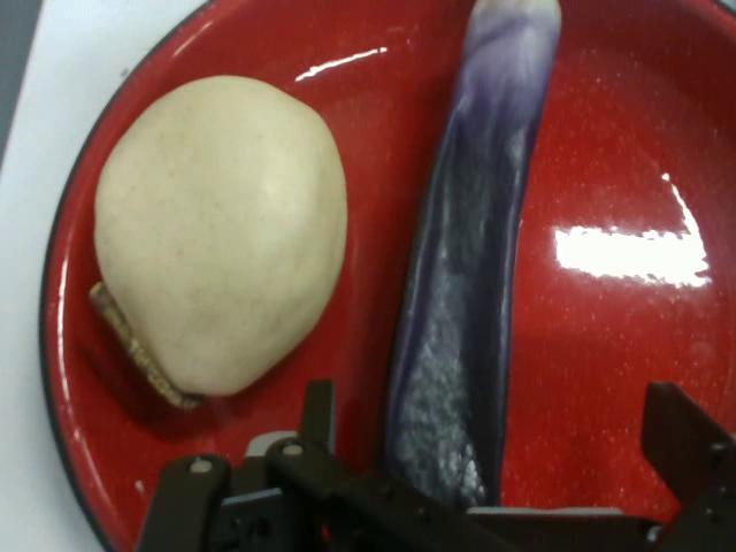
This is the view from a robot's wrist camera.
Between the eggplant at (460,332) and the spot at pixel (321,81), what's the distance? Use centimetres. approx. 11.5 centimetres
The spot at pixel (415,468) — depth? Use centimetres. approx. 18.4 centimetres
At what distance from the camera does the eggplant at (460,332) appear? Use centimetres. approx. 19.3 centimetres
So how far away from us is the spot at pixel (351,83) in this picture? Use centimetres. approx. 25.5 centimetres
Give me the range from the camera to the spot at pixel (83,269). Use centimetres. approx. 21.4 centimetres
